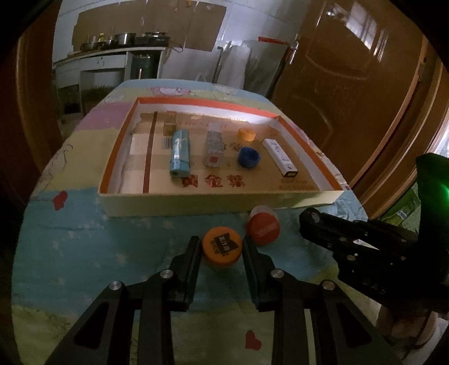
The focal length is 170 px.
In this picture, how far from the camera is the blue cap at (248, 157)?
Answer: ~228 millimetres
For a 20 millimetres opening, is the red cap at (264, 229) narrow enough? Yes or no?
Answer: no
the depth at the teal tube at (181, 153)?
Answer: ~193 millimetres
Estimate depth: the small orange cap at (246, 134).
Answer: ~268 millimetres
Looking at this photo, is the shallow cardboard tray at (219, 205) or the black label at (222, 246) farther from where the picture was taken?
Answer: the shallow cardboard tray
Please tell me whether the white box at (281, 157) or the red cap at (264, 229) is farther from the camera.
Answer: the white box
